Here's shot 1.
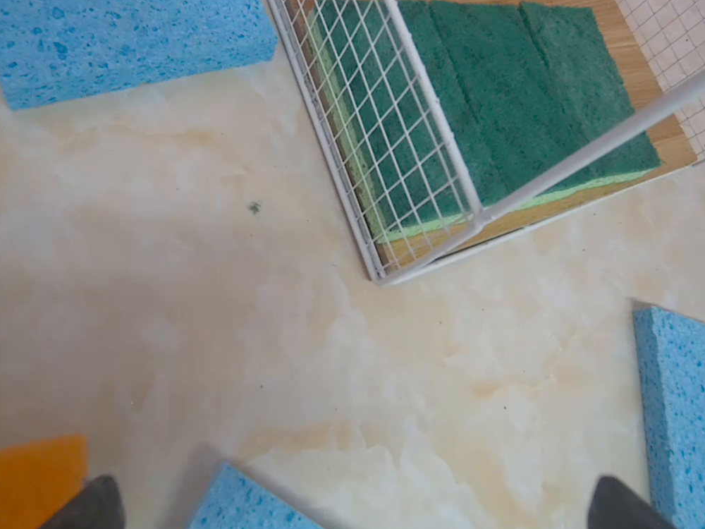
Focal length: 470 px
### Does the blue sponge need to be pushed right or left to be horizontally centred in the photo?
Right

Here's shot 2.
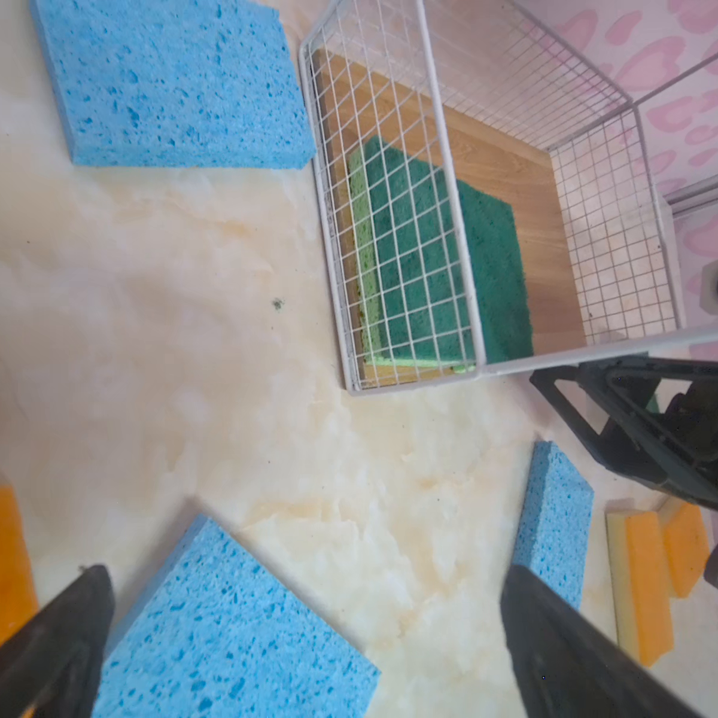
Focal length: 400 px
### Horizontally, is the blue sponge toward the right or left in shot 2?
Left

